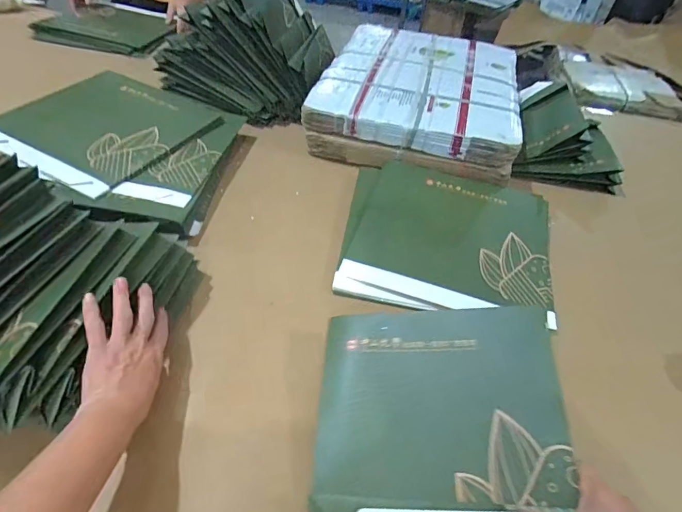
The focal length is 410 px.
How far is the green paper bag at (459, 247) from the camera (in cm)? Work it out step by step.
Endpoints: (344, 233), (551, 274)
Real size: about 37.6 cm
Apparent size = sqrt((551 - 344)^2 + (274 - 233)^2) = 211 px
Distance from the camera = focal length * real size / apparent size = 410 * 37.6 / 211 = 73.1 cm
